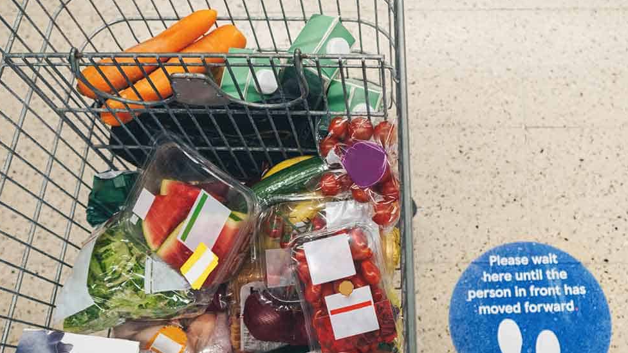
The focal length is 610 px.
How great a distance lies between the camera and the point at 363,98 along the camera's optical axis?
1.18 metres

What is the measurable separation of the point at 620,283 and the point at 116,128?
1.40 metres

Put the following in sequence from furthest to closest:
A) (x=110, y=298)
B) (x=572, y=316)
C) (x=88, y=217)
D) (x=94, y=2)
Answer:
(x=94, y=2) > (x=572, y=316) > (x=88, y=217) > (x=110, y=298)

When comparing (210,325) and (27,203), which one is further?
(27,203)

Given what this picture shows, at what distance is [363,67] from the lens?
3.15ft

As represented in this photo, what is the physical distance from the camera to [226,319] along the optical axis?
1288 mm

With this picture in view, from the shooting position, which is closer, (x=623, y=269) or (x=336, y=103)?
(x=336, y=103)

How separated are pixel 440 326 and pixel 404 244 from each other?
32.4 inches

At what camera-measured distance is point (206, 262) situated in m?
1.15

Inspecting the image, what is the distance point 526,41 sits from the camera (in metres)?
1.99

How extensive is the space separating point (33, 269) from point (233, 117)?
1026 mm

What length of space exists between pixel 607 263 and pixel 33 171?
5.76 feet

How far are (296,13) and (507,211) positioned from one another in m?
0.97

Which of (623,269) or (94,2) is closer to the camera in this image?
(623,269)

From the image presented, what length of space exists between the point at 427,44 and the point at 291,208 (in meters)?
1.04

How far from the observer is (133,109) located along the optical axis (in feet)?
3.89

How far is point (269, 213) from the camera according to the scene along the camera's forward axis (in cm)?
124

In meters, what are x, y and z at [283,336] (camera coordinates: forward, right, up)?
(1.21, -0.06, -0.31)

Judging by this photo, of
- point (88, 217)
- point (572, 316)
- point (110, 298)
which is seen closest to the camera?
point (110, 298)

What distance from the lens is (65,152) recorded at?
1993 mm

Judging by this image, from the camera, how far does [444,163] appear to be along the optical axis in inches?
73.5

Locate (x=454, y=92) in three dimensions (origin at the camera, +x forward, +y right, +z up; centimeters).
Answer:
(195, 46, 27)

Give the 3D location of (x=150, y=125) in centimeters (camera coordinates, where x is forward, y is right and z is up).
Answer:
(127, -33, 10)
